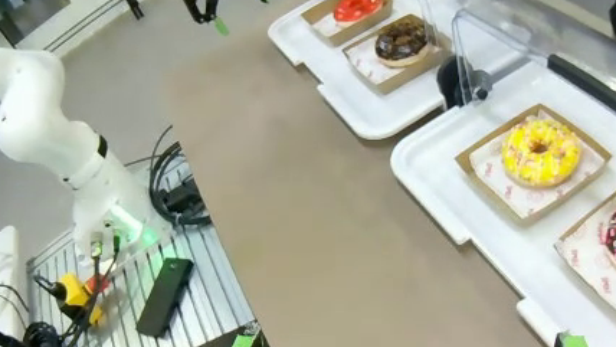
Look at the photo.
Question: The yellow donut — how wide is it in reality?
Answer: 9.2cm

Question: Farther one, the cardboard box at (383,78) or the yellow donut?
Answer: the cardboard box

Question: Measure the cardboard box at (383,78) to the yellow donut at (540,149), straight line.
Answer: 29.8cm

